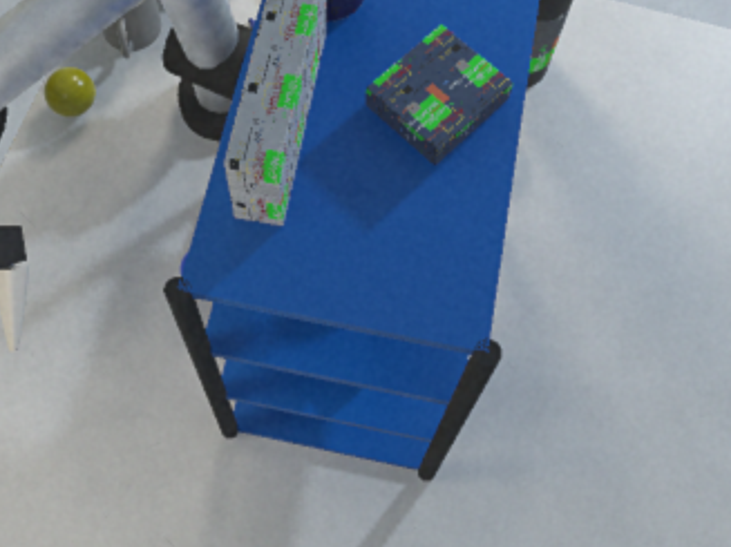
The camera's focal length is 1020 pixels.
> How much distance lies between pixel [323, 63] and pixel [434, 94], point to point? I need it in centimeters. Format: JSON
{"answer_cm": 9.9}
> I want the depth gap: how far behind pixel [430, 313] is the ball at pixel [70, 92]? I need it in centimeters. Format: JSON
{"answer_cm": 51.3}
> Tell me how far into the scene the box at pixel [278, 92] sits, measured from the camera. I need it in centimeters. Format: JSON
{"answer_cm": 68.6}
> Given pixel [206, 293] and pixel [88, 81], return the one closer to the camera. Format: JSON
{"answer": "pixel [206, 293]"}
